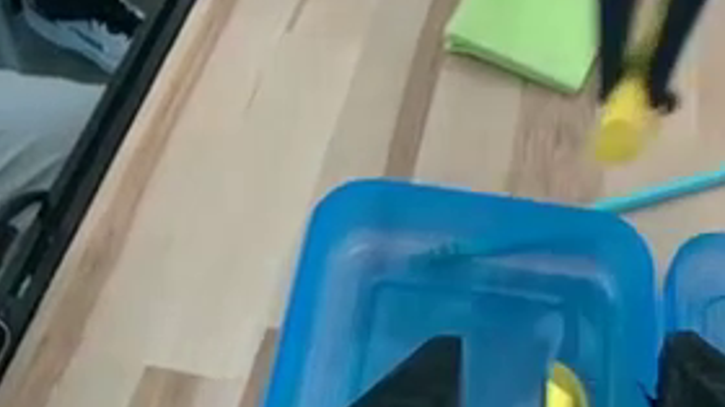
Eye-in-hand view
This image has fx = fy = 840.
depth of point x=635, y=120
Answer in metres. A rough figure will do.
Roughly 0.24 metres from the viewpoint.
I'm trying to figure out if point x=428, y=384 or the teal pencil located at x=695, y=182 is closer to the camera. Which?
point x=428, y=384
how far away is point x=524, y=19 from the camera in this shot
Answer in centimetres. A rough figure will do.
It's roughly 45 centimetres from the lens.
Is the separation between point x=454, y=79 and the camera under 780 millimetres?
Yes
